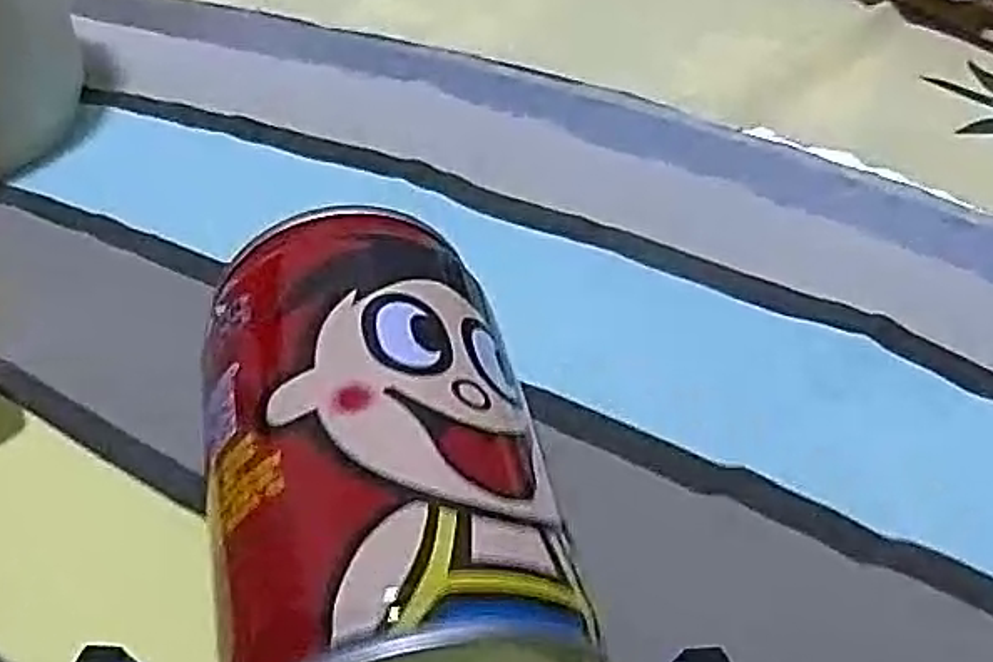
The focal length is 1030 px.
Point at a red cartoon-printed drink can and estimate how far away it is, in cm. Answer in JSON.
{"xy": [403, 512], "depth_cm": 12.3}
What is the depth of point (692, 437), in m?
0.189
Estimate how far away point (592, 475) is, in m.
0.186
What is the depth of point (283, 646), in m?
0.119
